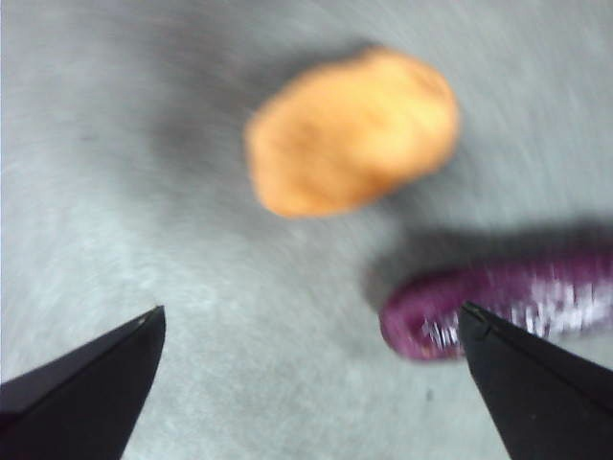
How far is it from the spot at column 155, row 370 over to the potato at column 351, row 131, in inches? 4.3 inches
From where the camera stands, is the spot at column 113, row 360 or the potato at column 351, row 131 closer? the spot at column 113, row 360
Which is closest to the camera between the spot at column 158, row 446 and the spot at column 465, row 396? the spot at column 465, row 396
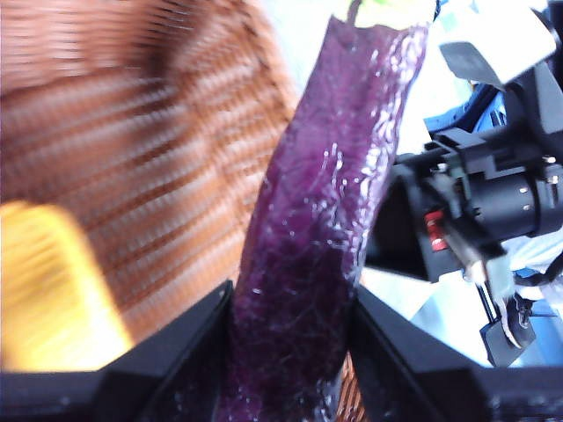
How far is it from the dark purple eggplant at column 321, row 237 over to the spot at column 522, row 220, in inches? 7.0 inches
From where the camera stands, is the spot at column 425, row 225 or the dark purple eggplant at column 321, row 237 closer? the dark purple eggplant at column 321, row 237
Which is closest to the camera between the spot at column 522, row 220 and the spot at column 143, row 343? the spot at column 143, row 343
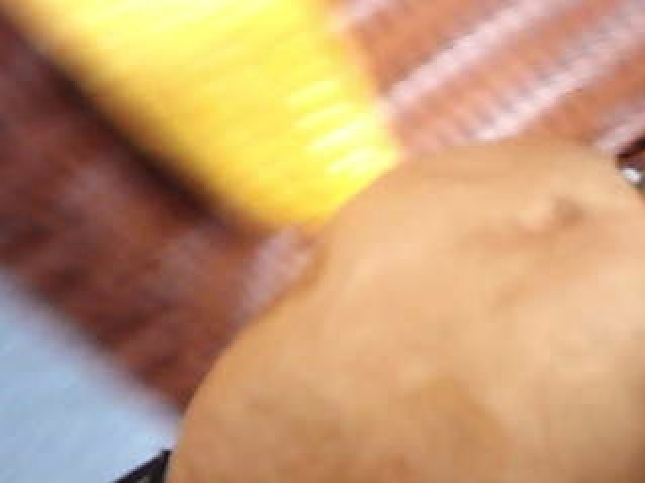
How far is it from the spot at column 385, row 247 over to the potato at column 459, row 455, in inches? 0.9 inches
Which is closest to the camera between the potato at column 459, row 455 and the spot at column 185, row 389? the potato at column 459, row 455
